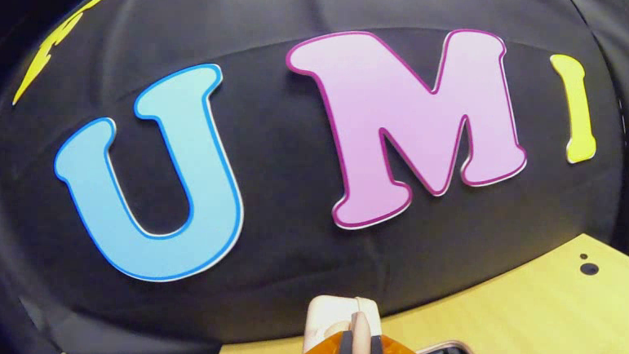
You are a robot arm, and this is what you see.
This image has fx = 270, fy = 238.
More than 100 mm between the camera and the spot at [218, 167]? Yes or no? Yes
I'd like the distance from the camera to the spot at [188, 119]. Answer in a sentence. Seen from the camera, the spot at [188, 119] lies at a depth of 30.7 cm.
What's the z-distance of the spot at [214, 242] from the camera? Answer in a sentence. The distance between the lens and the spot at [214, 242] is 34.1 cm.
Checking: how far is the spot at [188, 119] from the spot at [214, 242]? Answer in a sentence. The segment joining the spot at [188, 119] and the spot at [214, 242] has a length of 19.0 cm.
